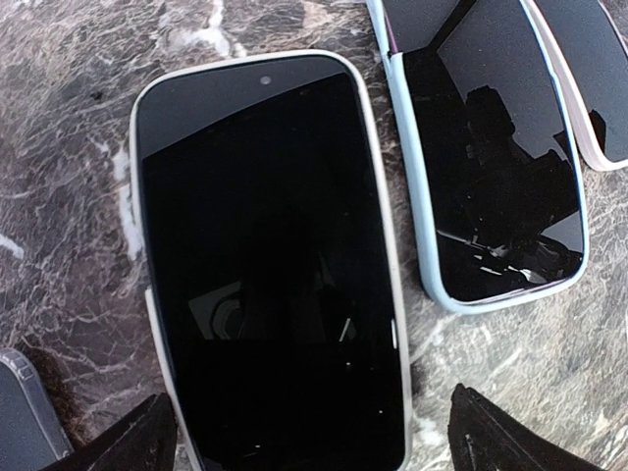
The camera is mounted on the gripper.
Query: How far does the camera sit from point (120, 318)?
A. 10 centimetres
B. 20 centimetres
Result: A
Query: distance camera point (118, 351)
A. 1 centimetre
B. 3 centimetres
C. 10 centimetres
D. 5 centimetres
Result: C
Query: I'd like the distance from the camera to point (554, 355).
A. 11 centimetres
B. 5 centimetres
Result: A
